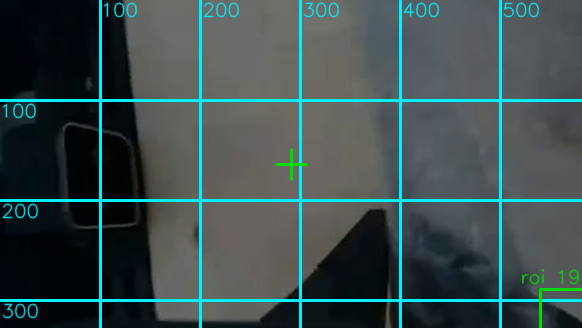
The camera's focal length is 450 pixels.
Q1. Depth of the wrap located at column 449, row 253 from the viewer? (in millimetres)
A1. 78 mm

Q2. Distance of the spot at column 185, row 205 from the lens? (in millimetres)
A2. 227 mm

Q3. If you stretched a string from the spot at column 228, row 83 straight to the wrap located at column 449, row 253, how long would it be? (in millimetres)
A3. 174 mm

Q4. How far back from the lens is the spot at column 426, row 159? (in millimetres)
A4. 203 mm

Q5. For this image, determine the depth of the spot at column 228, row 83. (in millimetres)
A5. 231 mm

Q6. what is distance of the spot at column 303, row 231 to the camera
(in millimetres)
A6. 212 mm

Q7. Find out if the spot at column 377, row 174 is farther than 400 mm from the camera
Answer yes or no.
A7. No

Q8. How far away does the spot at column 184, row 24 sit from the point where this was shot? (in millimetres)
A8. 241 mm

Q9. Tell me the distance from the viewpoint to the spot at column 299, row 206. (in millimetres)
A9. 214 mm

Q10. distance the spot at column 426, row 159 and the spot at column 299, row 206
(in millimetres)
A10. 64 mm

